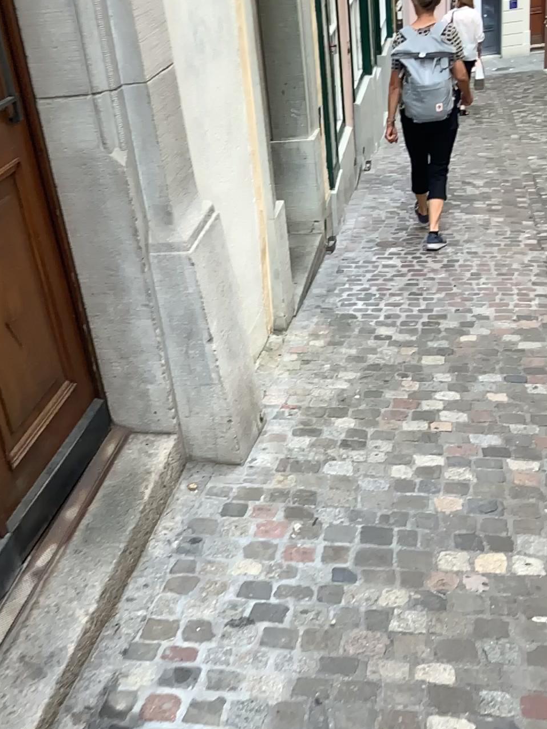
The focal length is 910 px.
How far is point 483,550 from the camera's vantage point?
259cm

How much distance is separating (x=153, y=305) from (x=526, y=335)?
81.2 inches

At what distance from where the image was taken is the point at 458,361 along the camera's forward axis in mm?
3991

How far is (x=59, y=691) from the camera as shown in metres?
2.10

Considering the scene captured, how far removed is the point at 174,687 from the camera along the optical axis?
213 centimetres

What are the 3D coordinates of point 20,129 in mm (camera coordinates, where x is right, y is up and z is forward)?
(-697, 645, 2538)

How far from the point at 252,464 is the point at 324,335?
1.40 meters

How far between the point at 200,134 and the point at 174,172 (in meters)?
0.62

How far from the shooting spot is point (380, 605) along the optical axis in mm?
2370

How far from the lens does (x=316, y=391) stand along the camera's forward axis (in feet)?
12.2

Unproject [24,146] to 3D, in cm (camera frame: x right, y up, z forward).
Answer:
(-69, 60, 256)

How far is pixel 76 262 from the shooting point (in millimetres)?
2848

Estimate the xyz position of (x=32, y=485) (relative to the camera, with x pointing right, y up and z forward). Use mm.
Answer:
(-680, -343, 2558)

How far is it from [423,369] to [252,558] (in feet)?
5.18

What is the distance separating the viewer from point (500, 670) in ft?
6.94

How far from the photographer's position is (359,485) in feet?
9.71
